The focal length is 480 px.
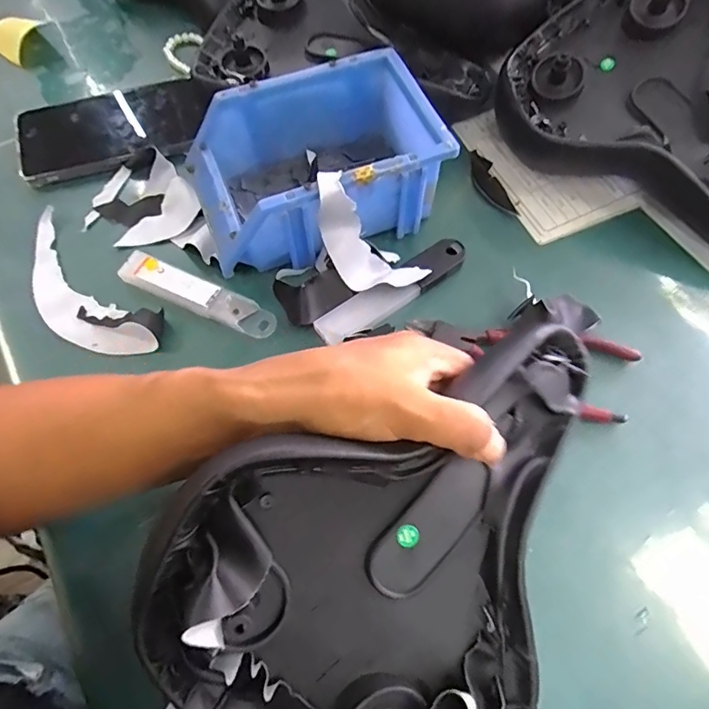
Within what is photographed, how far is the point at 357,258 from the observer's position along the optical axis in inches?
14.32

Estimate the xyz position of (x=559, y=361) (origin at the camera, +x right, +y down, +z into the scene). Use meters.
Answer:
(0.106, 0.003, 0.252)

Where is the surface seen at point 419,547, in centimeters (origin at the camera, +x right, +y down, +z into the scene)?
(3.0, 8.9, 22.3)

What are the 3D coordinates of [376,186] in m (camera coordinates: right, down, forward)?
(0.015, -0.117, 0.338)

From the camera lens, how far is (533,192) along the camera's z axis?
408mm

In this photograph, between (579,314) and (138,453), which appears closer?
(138,453)

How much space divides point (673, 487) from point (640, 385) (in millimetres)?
68

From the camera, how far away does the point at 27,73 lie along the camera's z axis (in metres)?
0.500

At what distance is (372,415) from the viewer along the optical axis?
8.12 inches

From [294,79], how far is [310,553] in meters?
0.333

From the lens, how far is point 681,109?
362 millimetres

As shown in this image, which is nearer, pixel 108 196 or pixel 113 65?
pixel 108 196

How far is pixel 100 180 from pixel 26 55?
227mm

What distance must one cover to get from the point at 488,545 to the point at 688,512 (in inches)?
6.41

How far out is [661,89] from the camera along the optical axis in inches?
14.53

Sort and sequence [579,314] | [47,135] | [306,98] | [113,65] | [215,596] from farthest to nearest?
[113,65] → [47,135] → [306,98] → [579,314] → [215,596]

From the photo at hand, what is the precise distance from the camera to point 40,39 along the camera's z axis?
1.700 ft

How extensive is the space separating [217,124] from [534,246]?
0.263 metres

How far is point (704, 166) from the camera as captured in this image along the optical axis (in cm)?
35.8

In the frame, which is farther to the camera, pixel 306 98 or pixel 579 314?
pixel 306 98

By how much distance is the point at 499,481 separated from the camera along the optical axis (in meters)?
0.234

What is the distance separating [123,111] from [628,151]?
42.0 cm

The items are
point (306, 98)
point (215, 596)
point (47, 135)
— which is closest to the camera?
point (215, 596)
